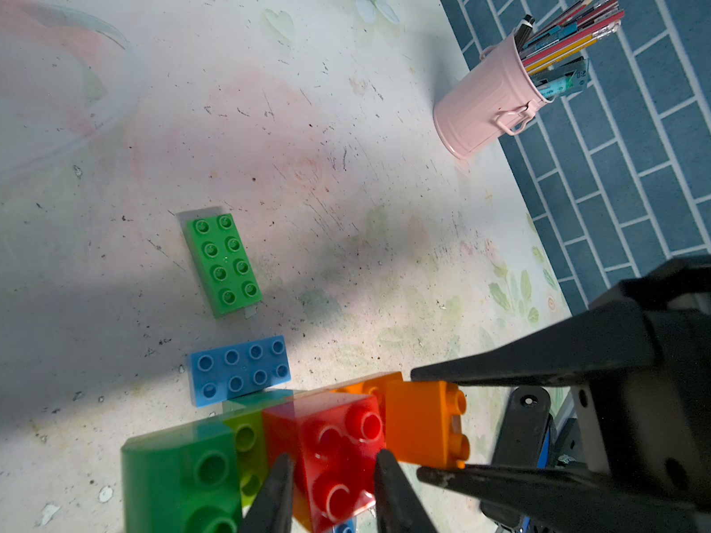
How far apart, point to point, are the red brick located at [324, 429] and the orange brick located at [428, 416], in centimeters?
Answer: 5
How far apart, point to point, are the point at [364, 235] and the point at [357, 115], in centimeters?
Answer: 14
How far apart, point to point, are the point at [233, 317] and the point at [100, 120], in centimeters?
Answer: 16
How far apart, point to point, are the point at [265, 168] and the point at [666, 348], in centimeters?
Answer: 26
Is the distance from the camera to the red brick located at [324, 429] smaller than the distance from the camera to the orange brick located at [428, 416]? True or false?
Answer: True.
